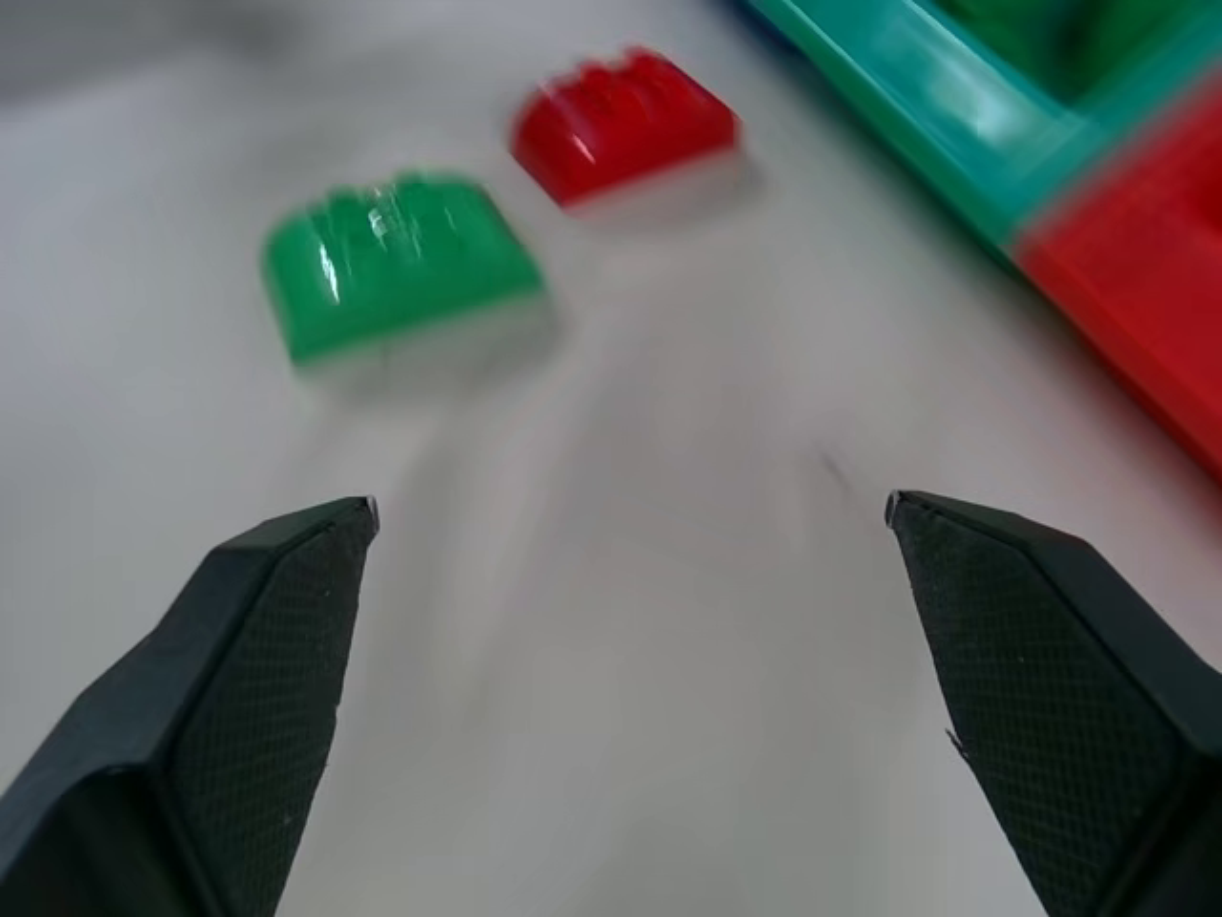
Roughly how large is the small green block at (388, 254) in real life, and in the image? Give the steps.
True size: about 5.7 cm
Opposite edges: (267, 291), (503, 220)
Size in the image = sqrt((503 - 267)^2 + (291 - 220)^2) = 246 px
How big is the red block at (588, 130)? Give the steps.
True size: about 5.7 cm
Opposite edges: (514, 156), (703, 90)
Size in the image = sqrt((703 - 514)^2 + (156 - 90)^2) = 200 px
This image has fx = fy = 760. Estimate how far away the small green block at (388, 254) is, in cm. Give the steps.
Depth = focal length * true size / size in the image = 760 * 5.7 / 246 = 17.6 cm
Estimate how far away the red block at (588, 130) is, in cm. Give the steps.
Depth = focal length * true size / size in the image = 760 * 5.7 / 200 = 21.7 cm
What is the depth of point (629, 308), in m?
0.188
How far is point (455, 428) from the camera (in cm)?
16.5
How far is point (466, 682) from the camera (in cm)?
13.2
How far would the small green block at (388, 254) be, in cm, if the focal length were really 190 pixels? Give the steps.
Depth = focal length * true size / size in the image = 190 * 5.7 / 246 = 4.4 cm
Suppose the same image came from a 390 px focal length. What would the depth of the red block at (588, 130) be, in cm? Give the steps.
Depth = focal length * true size / size in the image = 390 * 5.7 / 200 = 11.1 cm
